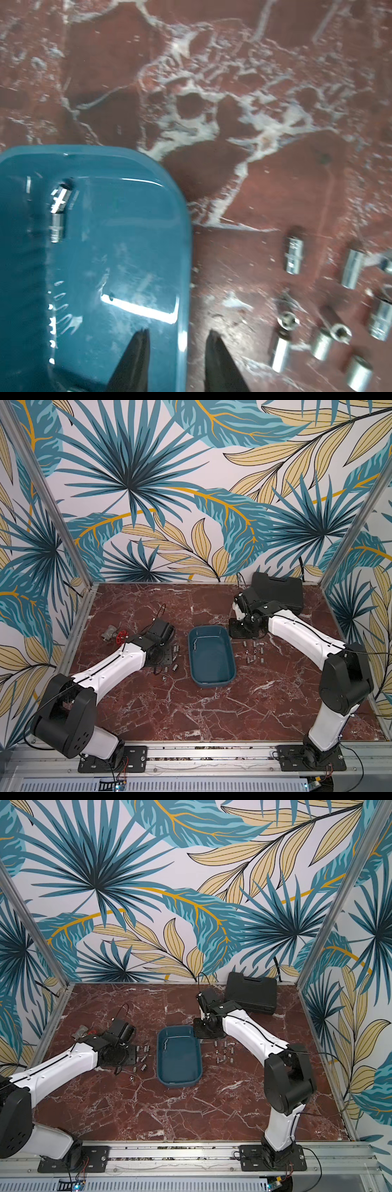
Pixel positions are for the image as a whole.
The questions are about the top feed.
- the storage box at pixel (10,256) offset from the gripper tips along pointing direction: 0.099m
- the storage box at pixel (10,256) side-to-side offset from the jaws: 0.141m left
